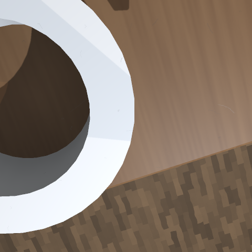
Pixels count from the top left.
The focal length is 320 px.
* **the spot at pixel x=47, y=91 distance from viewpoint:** 17.6 cm
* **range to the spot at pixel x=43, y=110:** 17.9 cm
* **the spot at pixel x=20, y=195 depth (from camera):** 13.9 cm
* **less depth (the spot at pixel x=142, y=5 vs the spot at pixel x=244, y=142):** the spot at pixel x=142, y=5
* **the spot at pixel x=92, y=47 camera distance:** 12.6 cm
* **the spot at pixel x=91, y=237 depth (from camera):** 114.3 cm
